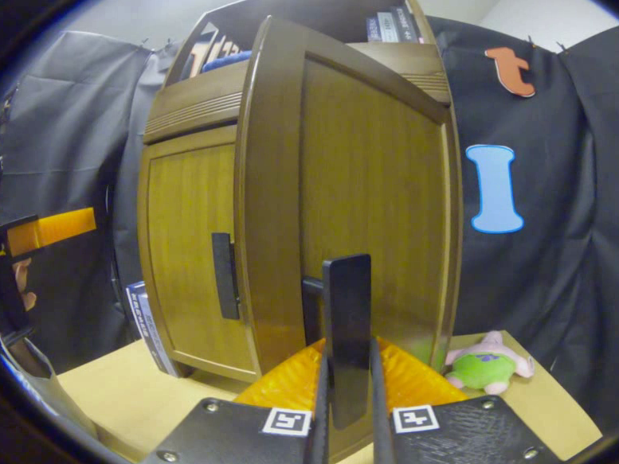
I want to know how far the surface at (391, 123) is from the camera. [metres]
0.234

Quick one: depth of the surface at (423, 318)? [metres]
0.290

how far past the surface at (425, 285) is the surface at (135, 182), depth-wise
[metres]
0.438

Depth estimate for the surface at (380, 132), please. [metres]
0.225

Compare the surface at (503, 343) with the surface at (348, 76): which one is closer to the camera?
surface at (348, 76)

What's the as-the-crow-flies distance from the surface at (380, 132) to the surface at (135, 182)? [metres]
0.843

